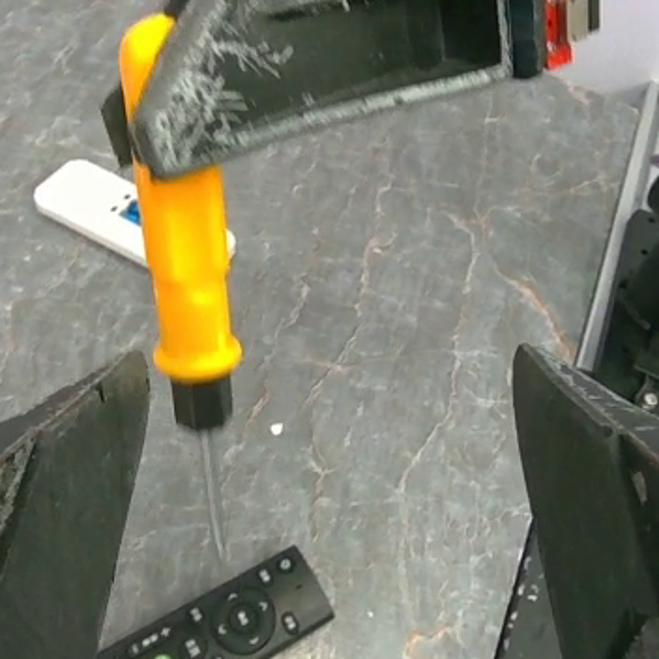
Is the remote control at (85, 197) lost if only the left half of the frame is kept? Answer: no
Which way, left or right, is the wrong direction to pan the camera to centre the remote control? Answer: right
